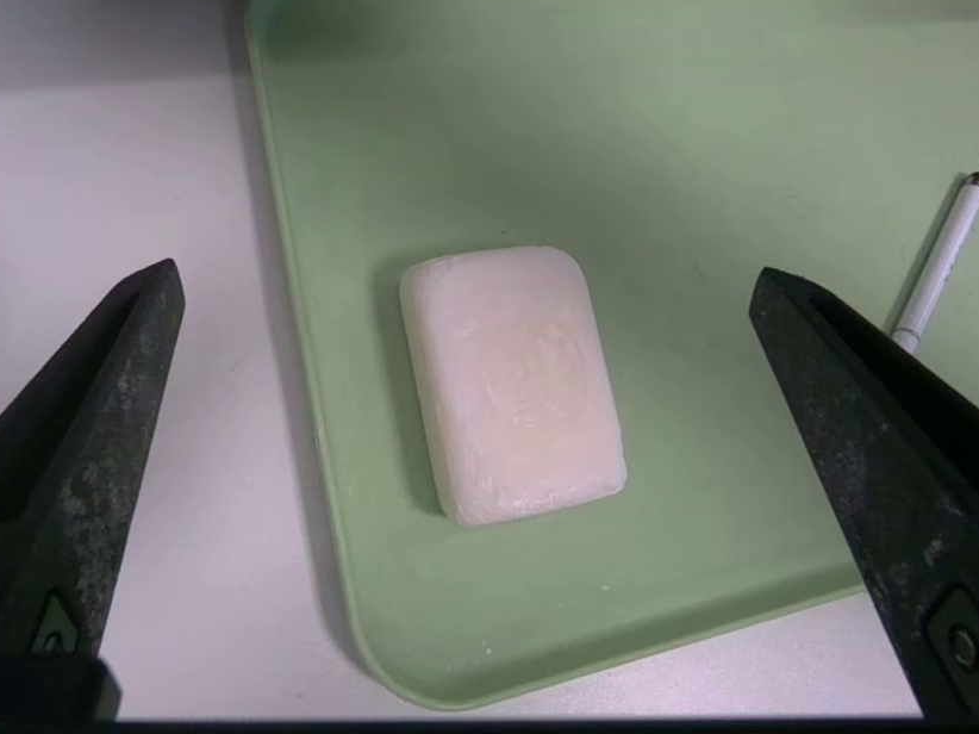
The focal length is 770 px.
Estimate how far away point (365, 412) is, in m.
0.258
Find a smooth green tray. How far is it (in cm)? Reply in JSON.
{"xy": [716, 68], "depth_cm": 32.4}
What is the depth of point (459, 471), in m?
0.235
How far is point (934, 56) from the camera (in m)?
0.353
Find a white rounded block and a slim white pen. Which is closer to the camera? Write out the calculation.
White rounded block: pixel (513, 383), depth ≈ 24.3 cm
Slim white pen: pixel (941, 263), depth ≈ 31.4 cm
Compare the depths: 24.3 < 31.4
Closer: white rounded block
